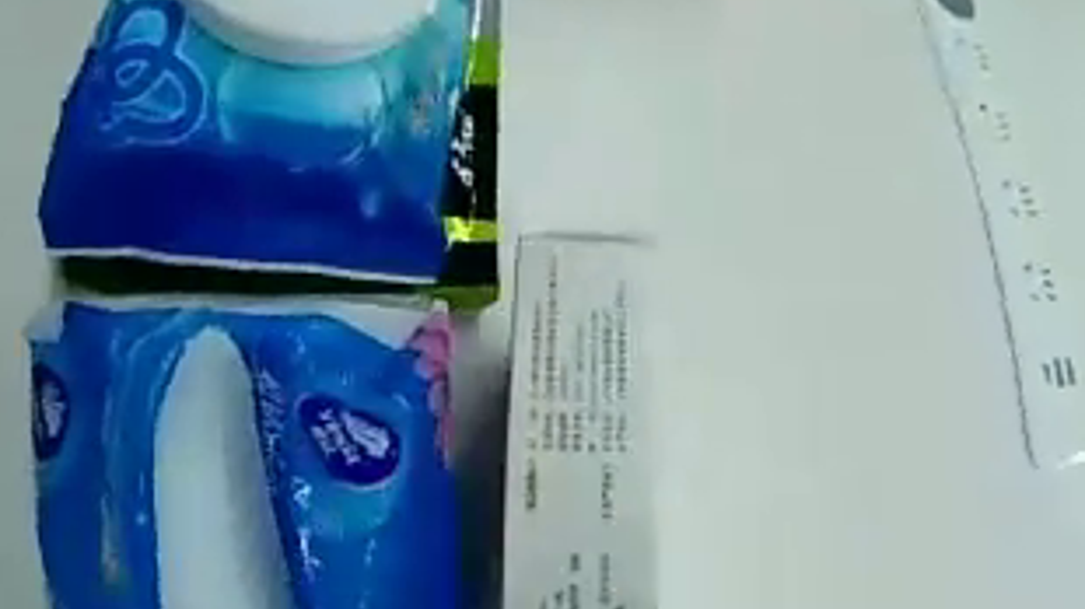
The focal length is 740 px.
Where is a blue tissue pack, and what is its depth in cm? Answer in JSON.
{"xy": [250, 544], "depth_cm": 10.5}
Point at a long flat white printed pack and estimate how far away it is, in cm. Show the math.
Position in the image: (575, 491)
Edge pixels: (504, 543), (654, 546)
Apparent span = √((654 − 504)² + (546 − 543)²) = 150 px
Real span ≈ 2.6 cm
Depth = focal length × real span ÷ apparent span = 740 × 2.6 ÷ 150 = 12.8 cm
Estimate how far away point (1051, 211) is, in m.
0.32
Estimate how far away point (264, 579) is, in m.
0.10
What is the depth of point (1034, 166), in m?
0.32
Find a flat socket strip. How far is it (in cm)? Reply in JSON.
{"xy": [1002, 229], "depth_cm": 29.6}
